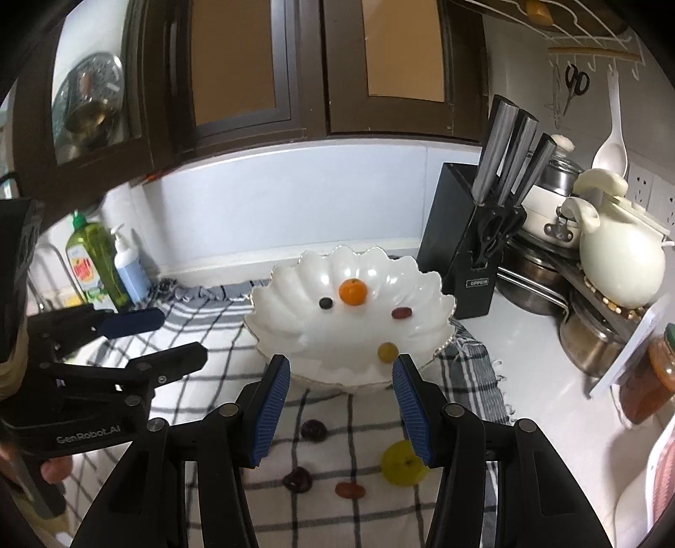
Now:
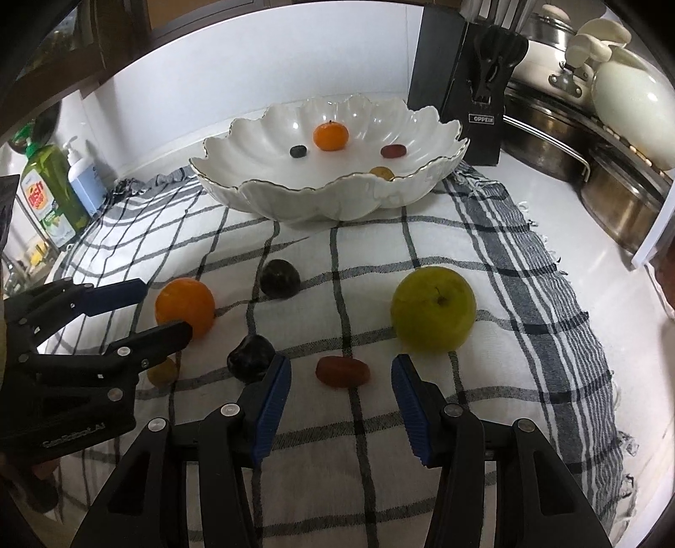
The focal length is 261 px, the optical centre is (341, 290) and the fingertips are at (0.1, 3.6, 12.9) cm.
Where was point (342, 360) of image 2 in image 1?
[350, 484]
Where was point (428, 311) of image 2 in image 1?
[400, 468]
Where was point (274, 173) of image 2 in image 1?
[306, 324]
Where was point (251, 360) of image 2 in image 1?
[298, 482]
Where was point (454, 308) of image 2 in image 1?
[415, 467]
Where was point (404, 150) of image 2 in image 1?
[410, 312]
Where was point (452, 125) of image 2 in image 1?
[449, 301]
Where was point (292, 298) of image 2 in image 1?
[321, 442]
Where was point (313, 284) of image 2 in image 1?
[335, 433]
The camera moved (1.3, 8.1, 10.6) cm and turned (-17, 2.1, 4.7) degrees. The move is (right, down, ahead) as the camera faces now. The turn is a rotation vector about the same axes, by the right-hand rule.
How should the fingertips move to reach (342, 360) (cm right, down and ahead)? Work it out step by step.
Same point in image 1: (350, 484)
Lens distortion: too large to triangulate
Depth by eye ~ 13.7 cm
Right of the camera = (x - centre x) * depth / focal length = (342 - 341) * 13.7 / 261 = 0.1 cm
Down from the camera = (y - centre y) * depth / focal length = (360 - 290) * 13.7 / 261 = 3.7 cm
From the fingertips = (right, down, depth) - fingertips = (0.1, 3.7, 13.7) - (0.1, 3.6, 12.9) = (0.0, 0.1, 0.8) cm
Between the fingers? maybe
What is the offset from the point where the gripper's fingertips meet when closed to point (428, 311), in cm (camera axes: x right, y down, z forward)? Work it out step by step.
Same point in image 1: (400, 468)
Lens distortion: too large to triangulate
Depth by eye ~ 12.1 cm
Right of the camera ~ 4.2 cm
Down from the camera ~ 1.0 cm
From the fingertips = (right, down, depth) - fingertips = (4.2, 1.0, 12.1) - (0.1, 3.6, 12.9) = (4.1, -2.6, -0.8) cm
Between the fingers? no
